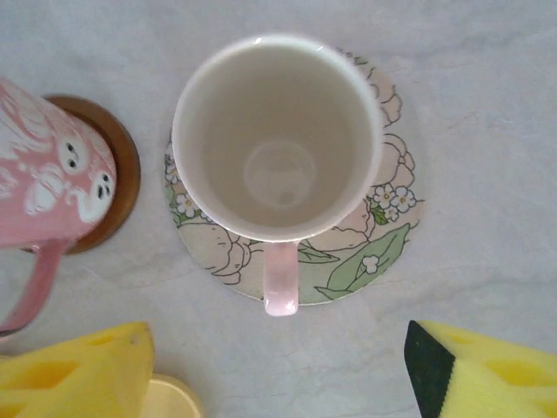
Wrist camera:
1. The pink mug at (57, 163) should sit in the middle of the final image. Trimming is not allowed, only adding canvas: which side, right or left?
left
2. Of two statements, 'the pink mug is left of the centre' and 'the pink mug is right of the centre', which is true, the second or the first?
the first
